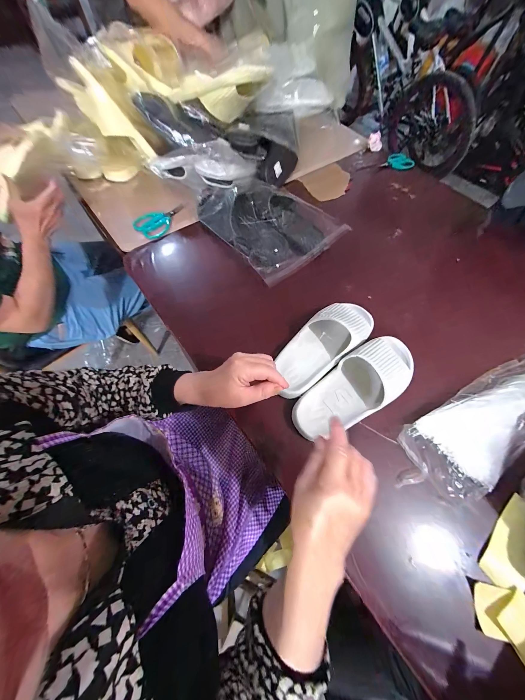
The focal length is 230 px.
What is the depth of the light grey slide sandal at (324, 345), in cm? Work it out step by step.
Edges: (280, 394), (371, 315)
Actual span ≈ 23.2 cm
Span in pixels = sqrt((371 - 280)^2 + (394 - 315)^2) = 121 px
Distance from the camera = focal length * actual span / span in pixels = 230 * 23.2 / 121 = 44.1 cm
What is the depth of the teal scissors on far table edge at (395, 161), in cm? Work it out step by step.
Edges: (380, 166), (414, 162)
Actual span ≈ 11.9 cm
Span in pixels = sqrt((414 - 380)^2 + (166 - 162)^2) = 34 px
Distance from the camera = focal length * actual span / span in pixels = 230 * 11.9 / 34 = 80.5 cm
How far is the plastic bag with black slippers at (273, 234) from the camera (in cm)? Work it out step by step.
Edges: (208, 188), (296, 272)
Actual span ≈ 29.9 cm
Span in pixels = sqrt((296 - 208)^2 + (272 - 188)^2) = 122 px
Distance from the camera = focal length * actual span / span in pixels = 230 * 29.9 / 122 = 56.4 cm
